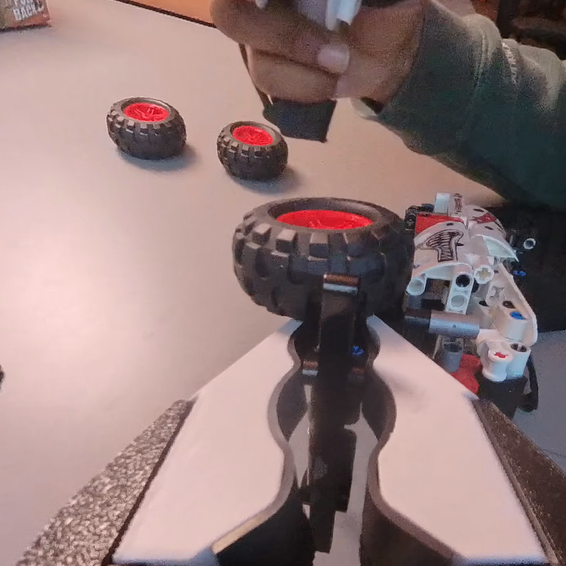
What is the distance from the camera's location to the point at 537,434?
20.9 cm

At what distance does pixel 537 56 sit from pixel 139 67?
1.202 ft

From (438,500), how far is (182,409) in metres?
0.057

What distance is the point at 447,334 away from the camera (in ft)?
0.421

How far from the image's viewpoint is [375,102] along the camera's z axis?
28.7cm

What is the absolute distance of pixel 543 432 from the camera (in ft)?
0.691

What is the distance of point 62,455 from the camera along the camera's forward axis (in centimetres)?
18.2

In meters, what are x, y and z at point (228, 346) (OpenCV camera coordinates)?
(-0.028, 0.038, 0.235)

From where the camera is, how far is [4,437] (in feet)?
0.612

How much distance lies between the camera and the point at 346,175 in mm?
393

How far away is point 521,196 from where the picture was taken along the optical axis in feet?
1.135

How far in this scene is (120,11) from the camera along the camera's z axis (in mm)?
594

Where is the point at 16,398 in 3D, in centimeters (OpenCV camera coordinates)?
(-11.8, 5.5, 20.2)

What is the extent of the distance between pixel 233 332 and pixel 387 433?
0.540ft

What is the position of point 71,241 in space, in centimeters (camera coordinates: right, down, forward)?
(-12.5, -2.0, 28.6)
